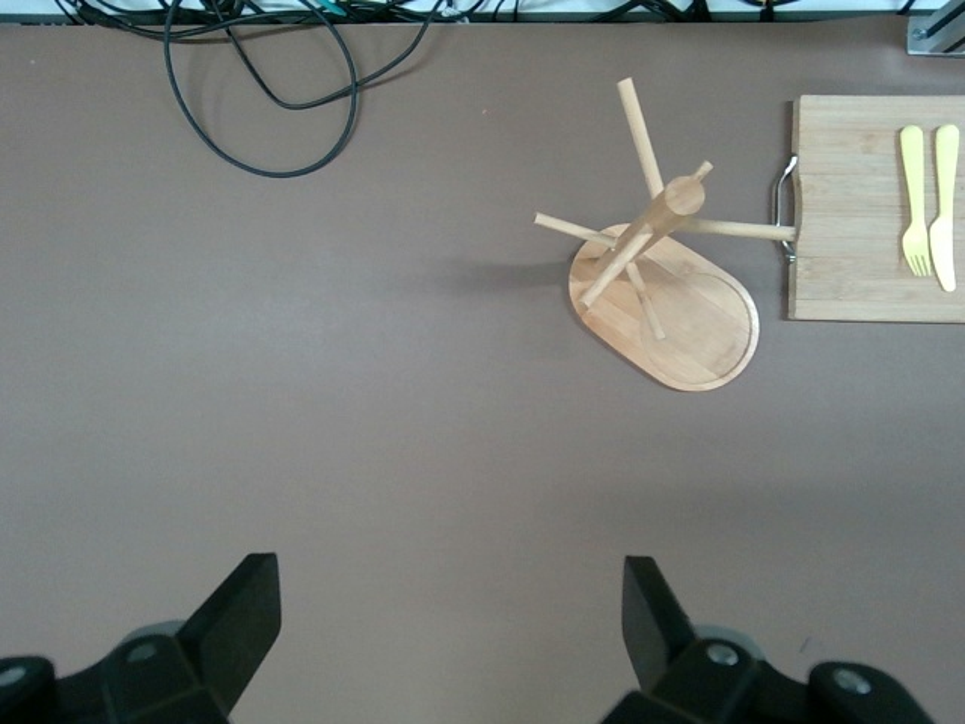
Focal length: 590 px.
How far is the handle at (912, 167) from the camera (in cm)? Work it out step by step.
Physical size: about 9.8 cm
Edge pixels: (912, 125), (912, 219)
Size in pixels = 219 - 125 = 94 px
Depth = focal length * physical size / size in pixels = 590 * 9.8 / 94 = 61.5 cm
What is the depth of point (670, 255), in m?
0.631
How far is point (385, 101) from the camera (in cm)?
65.0
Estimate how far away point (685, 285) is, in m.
0.631
